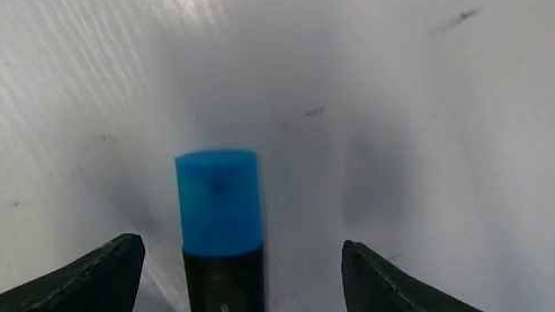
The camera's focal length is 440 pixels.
Query: Give the lateral move that would center the gripper on the blue-capped highlighter at [221, 297].
Result: left 0.6 centimeters
